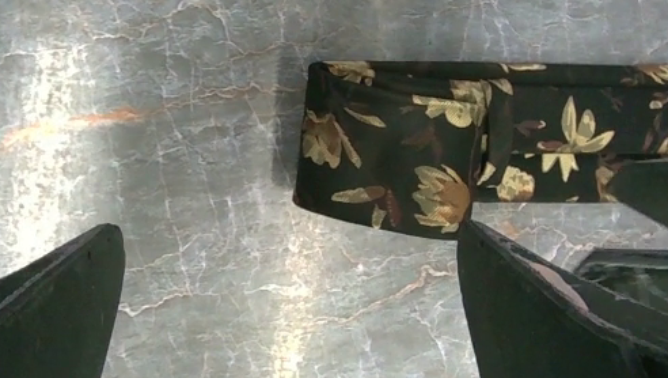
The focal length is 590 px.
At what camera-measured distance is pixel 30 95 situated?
225 millimetres

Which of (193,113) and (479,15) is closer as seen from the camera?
(193,113)

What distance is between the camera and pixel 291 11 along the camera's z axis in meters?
0.25

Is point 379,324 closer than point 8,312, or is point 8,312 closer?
point 8,312

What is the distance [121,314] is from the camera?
0.25 m

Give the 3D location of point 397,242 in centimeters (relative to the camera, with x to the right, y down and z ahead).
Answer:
(3.0, 2.5, 28.6)

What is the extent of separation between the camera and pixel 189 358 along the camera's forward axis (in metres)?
0.27

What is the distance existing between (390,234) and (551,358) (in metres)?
0.19

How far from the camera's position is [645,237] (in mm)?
329

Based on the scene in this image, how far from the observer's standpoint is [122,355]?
0.26 metres

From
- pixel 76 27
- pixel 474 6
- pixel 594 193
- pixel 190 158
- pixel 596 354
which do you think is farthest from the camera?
pixel 594 193

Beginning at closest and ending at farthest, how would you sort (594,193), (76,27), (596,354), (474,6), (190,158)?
(596,354) → (76,27) → (190,158) → (474,6) → (594,193)

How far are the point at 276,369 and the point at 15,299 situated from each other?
0.20 metres

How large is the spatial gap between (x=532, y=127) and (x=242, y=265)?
148mm

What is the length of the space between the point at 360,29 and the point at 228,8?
0.193 ft

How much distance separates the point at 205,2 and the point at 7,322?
18.0 centimetres

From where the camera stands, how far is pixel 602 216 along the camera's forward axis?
1.043 feet

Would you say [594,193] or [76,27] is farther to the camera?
[594,193]

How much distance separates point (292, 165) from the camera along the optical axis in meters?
0.26

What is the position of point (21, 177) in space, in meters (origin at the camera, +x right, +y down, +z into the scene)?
(-0.127, -0.005, 0.230)

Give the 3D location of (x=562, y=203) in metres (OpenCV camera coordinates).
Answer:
(0.117, 0.007, 0.309)

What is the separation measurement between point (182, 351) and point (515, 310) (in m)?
0.19

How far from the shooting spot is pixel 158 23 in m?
0.23
